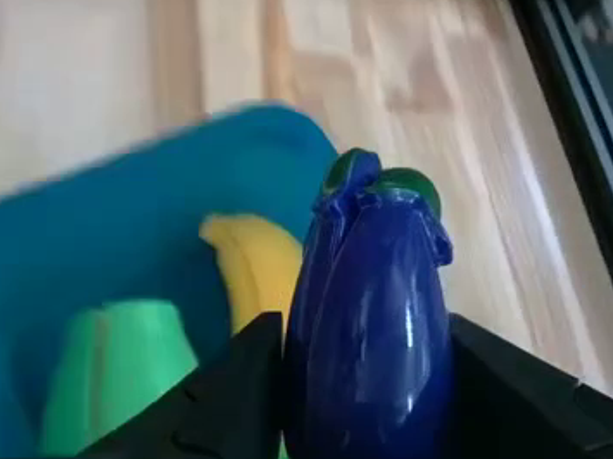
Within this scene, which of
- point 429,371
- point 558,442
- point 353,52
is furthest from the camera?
point 353,52

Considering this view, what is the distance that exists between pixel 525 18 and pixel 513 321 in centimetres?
18.8

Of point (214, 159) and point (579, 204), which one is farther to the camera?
point (579, 204)

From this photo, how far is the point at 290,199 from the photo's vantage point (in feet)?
0.660

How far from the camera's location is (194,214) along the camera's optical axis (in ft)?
0.701

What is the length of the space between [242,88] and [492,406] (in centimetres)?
21.8

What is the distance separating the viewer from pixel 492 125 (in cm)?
29.1

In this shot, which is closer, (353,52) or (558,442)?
(558,442)

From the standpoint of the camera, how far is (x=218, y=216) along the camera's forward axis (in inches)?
8.40

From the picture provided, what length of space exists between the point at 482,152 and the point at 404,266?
0.694 ft

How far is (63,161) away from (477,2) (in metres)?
0.246

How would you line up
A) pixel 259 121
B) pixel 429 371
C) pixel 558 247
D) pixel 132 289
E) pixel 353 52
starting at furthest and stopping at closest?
pixel 353 52, pixel 558 247, pixel 132 289, pixel 259 121, pixel 429 371

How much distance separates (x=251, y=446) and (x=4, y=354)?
15.4cm

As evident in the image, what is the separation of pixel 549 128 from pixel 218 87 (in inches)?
6.86

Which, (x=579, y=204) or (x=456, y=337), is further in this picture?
(x=579, y=204)

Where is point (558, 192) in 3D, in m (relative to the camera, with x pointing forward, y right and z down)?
(0.280, 0.126, -0.019)

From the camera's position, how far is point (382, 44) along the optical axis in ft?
0.984

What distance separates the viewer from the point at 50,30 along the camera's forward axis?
26.1 centimetres

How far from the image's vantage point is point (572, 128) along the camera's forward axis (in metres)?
0.292

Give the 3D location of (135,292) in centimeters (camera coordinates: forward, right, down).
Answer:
(21.3, -6.4, 2.4)

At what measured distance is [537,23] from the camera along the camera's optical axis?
1.046 feet

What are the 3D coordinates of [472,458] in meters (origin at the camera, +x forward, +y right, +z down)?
(0.086, 0.026, 0.036)

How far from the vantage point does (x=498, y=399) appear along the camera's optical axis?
0.077 meters
